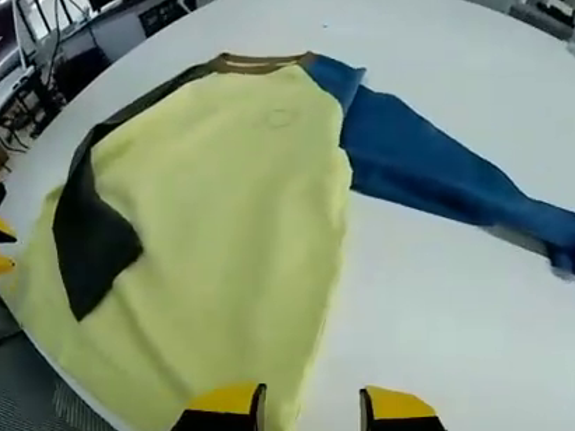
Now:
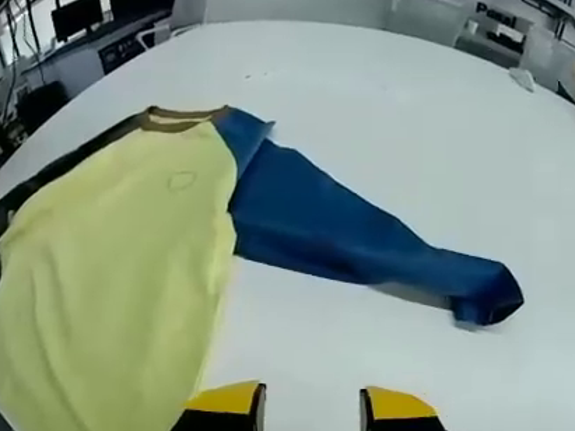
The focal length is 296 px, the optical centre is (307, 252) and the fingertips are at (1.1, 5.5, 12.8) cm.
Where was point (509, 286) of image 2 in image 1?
out of view
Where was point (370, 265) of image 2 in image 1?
[480, 207]
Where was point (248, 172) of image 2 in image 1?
[351, 113]
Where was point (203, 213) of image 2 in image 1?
[318, 147]
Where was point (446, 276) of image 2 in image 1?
[545, 225]
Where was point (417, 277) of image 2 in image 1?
[521, 223]
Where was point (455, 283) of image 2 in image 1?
[552, 232]
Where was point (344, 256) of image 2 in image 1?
[458, 196]
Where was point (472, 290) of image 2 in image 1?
[566, 240]
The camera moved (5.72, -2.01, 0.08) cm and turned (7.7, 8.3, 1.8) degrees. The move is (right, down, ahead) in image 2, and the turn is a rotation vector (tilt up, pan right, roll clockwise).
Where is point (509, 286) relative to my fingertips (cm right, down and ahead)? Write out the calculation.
Same point in image 1: out of view, so can't triangulate
Depth: about 18.7 cm
Right of the camera: about 15.4 cm
Down from the camera: about 2.6 cm
From the fingertips = (right, down, depth) - fingertips = (15.4, 2.6, 18.7) - (1.1, 5.5, 12.8) = (14.3, -2.9, 5.9) cm
Between the fingers? no
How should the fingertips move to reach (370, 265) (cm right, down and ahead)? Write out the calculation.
Same point in image 1: (480, 207)
Lens distortion: too large to triangulate
Depth: about 21.5 cm
Right of the camera = (x - centre x) * depth / focal length = (370 - 307) * 21.5 / 296 = 4.6 cm
Down from the camera = (y - centre y) * depth / focal length = (265 - 252) * 21.5 / 296 = 0.9 cm
From the fingertips = (right, down, depth) - fingertips = (4.6, 0.9, 21.5) - (1.1, 5.5, 12.8) = (3.5, -4.6, 8.7) cm
Between the fingers? no
